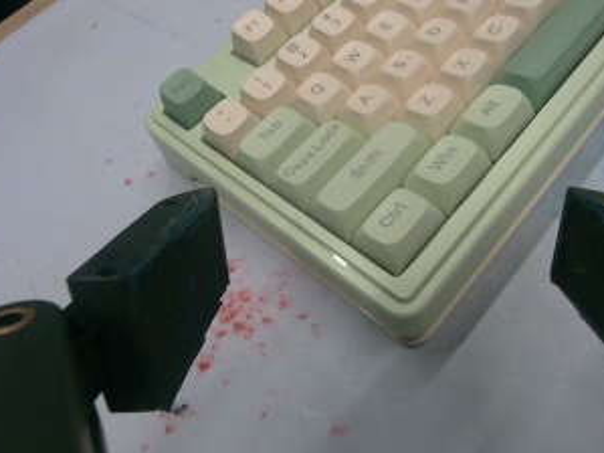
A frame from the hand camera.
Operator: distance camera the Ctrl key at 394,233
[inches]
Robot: The distance from the camera to the Ctrl key at 394,233 is 4.7 inches.
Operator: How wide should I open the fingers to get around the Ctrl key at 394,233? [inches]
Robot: The Ctrl key at 394,233 has a width of 0.9 inches.
